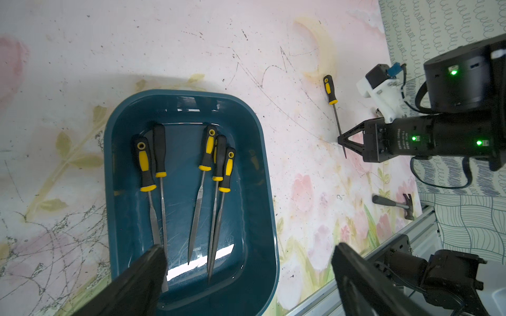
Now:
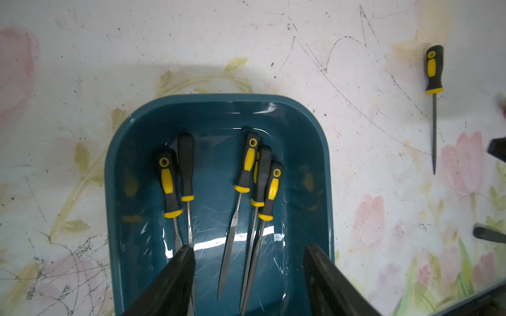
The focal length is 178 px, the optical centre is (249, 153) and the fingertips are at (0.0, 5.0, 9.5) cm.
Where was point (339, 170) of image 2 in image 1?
[277, 156]
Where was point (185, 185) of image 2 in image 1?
[159, 164]
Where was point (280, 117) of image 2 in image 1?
[230, 114]
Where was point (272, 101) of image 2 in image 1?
[225, 99]
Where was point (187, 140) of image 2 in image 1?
[160, 128]
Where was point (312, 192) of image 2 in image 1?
[258, 170]
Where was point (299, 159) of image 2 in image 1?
[246, 145]
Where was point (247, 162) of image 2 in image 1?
[208, 147]
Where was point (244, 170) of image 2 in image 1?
[206, 153]
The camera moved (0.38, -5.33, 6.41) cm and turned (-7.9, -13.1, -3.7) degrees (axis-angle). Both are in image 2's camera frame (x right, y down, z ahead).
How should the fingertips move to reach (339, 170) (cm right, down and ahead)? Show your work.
In image 1: (277, 156)
Lens distortion: small
With the camera's turn undone = (277, 156) rotated by (7.9, 13.1, 3.7) degrees = (322, 134)
Parallax in y = 134 − 170 = -36 px
Pixels from centre = 134 − 153 = -19 px
Depth = (focal length × move down − pixels from centre × move ahead) / parallax = (178 × (-5.33) − (-19) × 6.41) / (-36) = (-948.74 − (-121.79)) / (-36) = -826.95 / (-36) = 23.0 cm
Right of the camera = (x − centre x) × depth / focal length = (339 − 249) × 23.0 / 178 = 11.6 cm
Down from the camera = (y − centre y) × depth / focal length = (170 − 153) × 23.0 / 178 = 2.2 cm
From the fingertips = (right, down, depth) − fingertips = (11.6, 2.2, 23.0) − (0.0, 5.0, 9.5) = (11.6, -2.8, 13.5) cm
Would the fingertips close on that exact spot? no
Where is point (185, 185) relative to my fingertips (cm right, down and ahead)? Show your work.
In image 1: (159, 164)
Lens distortion: small
With the camera's turn undone = (159, 164) rotated by (7.9, 13.1, 3.7) degrees = (206, 135)
Parallax in y = 135 − 185 = -50 px
Pixels from centre = 135 − 153 = -18 px
Depth = (focal length × move down − pixels from centre × move ahead) / parallax = (178 × (-5.33) − (-18) × 6.41) / (-50) = (-948.74 − (-115.38)) / (-50) = -833.36 / (-50) = 16.7 cm
Right of the camera ≈ -6.0 cm
Down from the camera ≈ 2.8 cm
From the fingertips = (right, down, depth) − fingertips = (-6.0, 2.8, 16.7) − (0.0, 5.0, 9.5) = (-6.0, -2.2, 7.2) cm
Would the fingertips close on that exact spot? no
